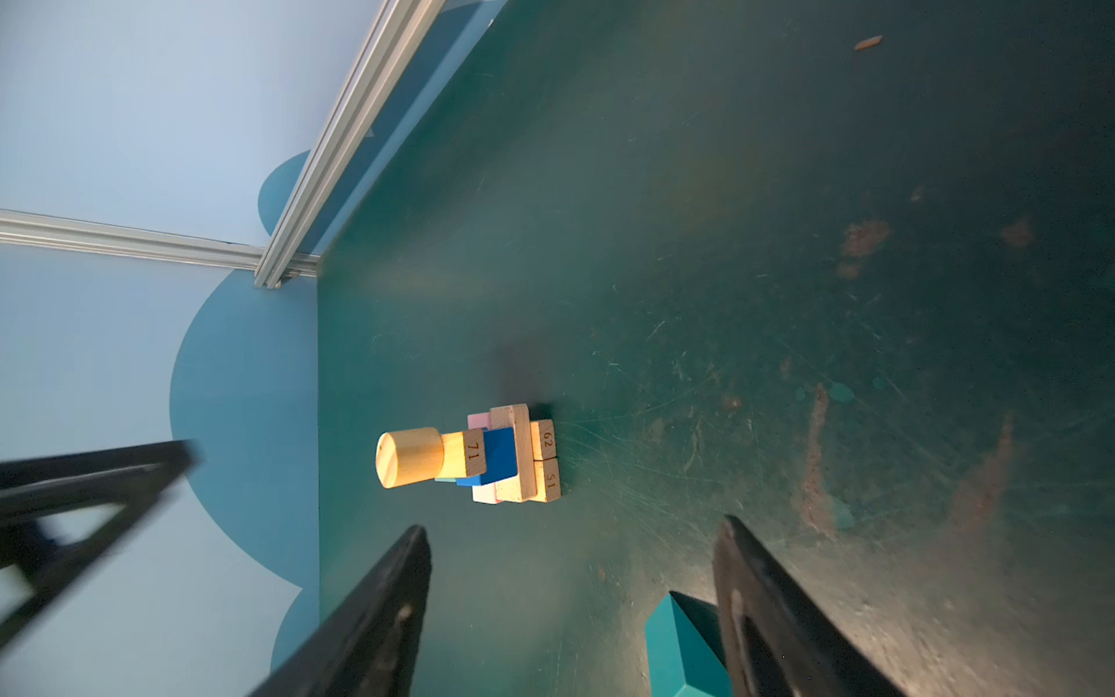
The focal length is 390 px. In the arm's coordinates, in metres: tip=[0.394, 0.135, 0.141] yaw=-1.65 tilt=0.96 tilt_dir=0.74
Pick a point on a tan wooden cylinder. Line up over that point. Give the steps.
Tan wooden cylinder: pixel (408, 451)
Spot straight below the gripper: (753, 459)
Offset right in the picture ≈ -0.158 m
Offset up in the picture ≈ -0.005 m, ignoring height (the point only appears above the landing spot because of the viewpoint)
Picture right, in the arm's axes = (cos(yaw), sin(yaw)) = (cos(-1.65), sin(-1.65)) = (-0.079, -0.997)
Picture up, in the arm's axes = (-sin(yaw), cos(yaw)) = (0.997, -0.079)
Move = offset right × picture right + offset up × picture up = -0.158 × (-0.079, -0.997) + (-0.005) × (0.997, -0.079) = (0.007, 0.158) m
Goal = tip + move = (0.394, 0.135) + (0.007, 0.158) = (0.401, 0.293) m
Length of the move = √(0.007² + 0.158²) = 0.158 m
Lined up before moving (within 0.02 m)? 0.158 ≥ 0.02, so no
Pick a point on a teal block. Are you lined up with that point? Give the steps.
Teal block: pixel (687, 669)
Spot straight below the gripper: (753, 459)
Offset right in the picture ≈ -0.027 m
Offset up in the picture ≈ -0.087 m
Picture right, in the arm's axes = (cos(yaw), sin(yaw)) = (cos(-1.65), sin(-1.65)) = (-0.079, -0.997)
Picture up, in the arm's axes = (-sin(yaw), cos(yaw)) = (0.997, -0.079)
Move = offset right × picture right + offset up × picture up = -0.027 × (-0.079, -0.997) + (-0.087) × (0.997, -0.079) = (-0.085, 0.034) m
Goal = tip + move = (0.394, 0.135) + (-0.085, 0.034) = (0.309, 0.169) m
Length of the move = √((-0.085)² + 0.034²) = 0.092 m
Lined up (within 0.02 m)? 0.092 ≥ 0.02, so no
